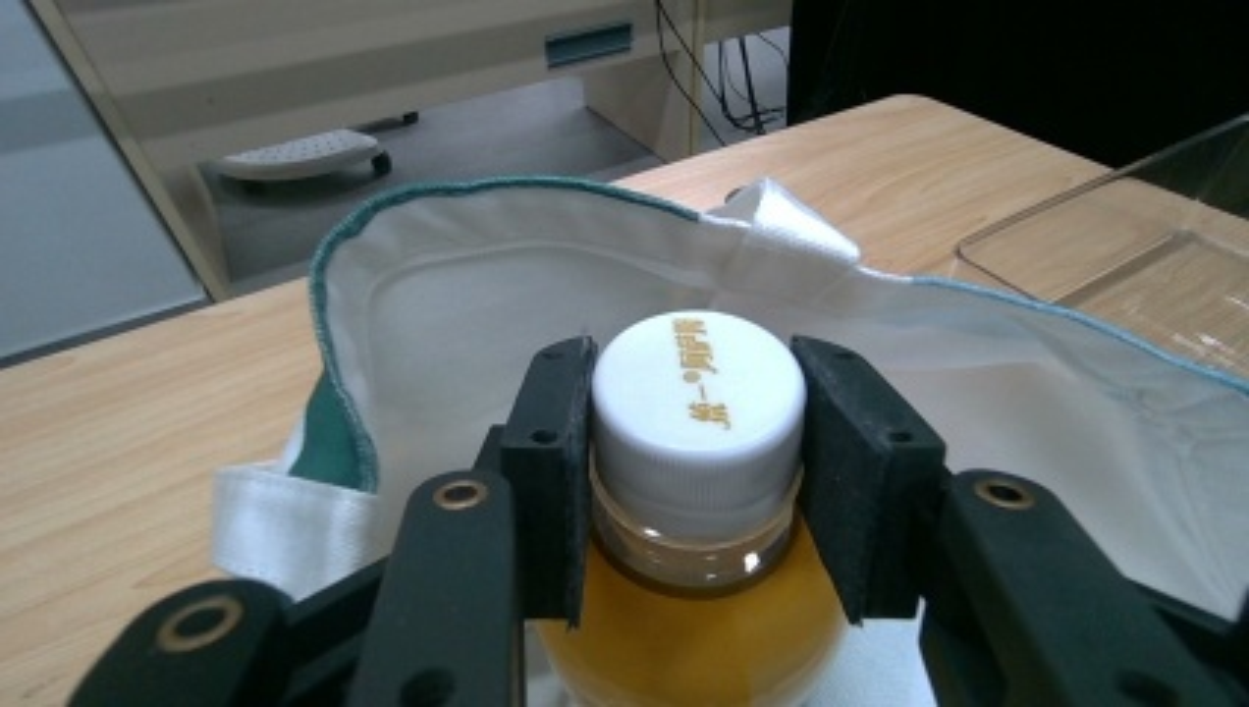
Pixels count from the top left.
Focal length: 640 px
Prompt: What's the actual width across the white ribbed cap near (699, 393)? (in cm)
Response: The white ribbed cap near (699, 393) measures 2.7 cm across.

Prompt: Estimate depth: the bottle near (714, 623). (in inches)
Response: Along the camera's viewing axis, the bottle near (714, 623) is 3.2 in out.

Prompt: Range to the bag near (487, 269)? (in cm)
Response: Seen from the camera, the bag near (487, 269) lies at a depth of 15.9 cm.

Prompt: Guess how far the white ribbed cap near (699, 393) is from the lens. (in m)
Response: From where the picture was taken, the white ribbed cap near (699, 393) is about 0.086 m away.

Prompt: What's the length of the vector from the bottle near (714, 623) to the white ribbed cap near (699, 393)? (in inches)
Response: The bottle near (714, 623) and the white ribbed cap near (699, 393) sit about 1.2 in from each other.

